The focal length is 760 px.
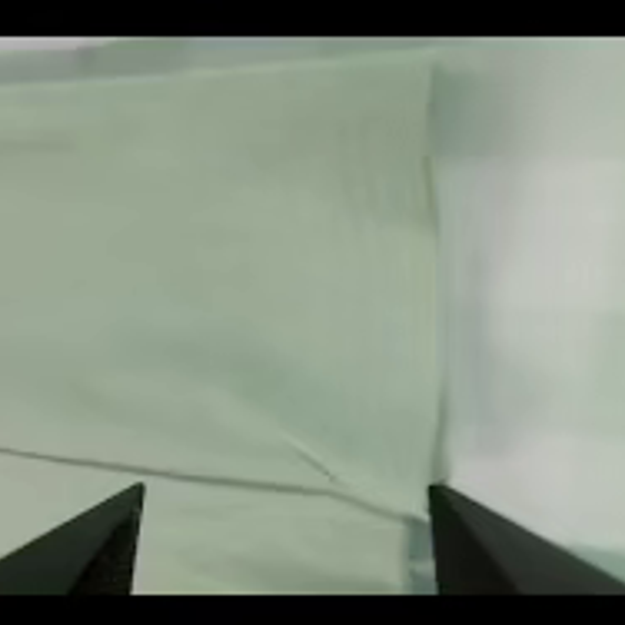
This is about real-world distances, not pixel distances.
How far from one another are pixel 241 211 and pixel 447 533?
12.0 cm

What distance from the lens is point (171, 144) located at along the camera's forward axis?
0.245 metres

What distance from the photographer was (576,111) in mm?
197

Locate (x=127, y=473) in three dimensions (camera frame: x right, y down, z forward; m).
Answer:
(-0.078, 0.068, 0.314)

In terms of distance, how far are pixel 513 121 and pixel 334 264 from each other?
0.220ft

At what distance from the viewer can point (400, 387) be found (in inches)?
9.74

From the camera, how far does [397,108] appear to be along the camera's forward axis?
0.213m

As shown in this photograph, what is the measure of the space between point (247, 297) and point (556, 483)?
0.380ft

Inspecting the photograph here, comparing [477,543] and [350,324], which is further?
[350,324]

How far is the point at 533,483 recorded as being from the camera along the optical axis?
24.3cm

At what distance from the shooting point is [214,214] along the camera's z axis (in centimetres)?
24.9

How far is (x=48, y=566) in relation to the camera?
0.137 m

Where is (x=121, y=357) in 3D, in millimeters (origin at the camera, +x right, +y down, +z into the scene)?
(-74, 17, 290)

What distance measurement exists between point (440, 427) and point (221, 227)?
9.6 cm

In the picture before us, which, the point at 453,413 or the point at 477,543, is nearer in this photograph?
the point at 477,543

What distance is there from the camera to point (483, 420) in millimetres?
240

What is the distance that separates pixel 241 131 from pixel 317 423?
102 millimetres

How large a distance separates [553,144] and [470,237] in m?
0.033

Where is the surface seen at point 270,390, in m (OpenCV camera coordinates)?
(-0.015, 0.028, 0.268)

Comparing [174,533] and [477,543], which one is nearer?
[477,543]

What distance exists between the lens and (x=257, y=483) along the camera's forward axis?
28.8 centimetres
